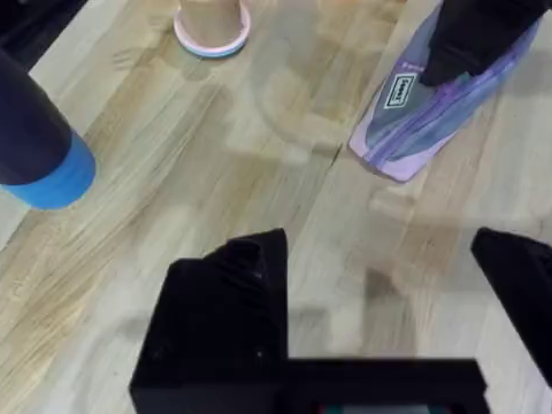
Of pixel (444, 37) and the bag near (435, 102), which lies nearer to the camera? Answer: Pixel (444, 37).
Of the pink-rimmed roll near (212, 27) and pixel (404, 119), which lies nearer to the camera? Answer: Pixel (404, 119).
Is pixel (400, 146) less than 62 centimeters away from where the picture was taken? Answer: Yes.
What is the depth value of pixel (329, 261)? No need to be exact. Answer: 38 centimeters.
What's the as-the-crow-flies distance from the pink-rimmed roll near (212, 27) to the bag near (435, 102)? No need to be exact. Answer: 22 centimeters.
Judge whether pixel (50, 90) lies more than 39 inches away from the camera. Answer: No.
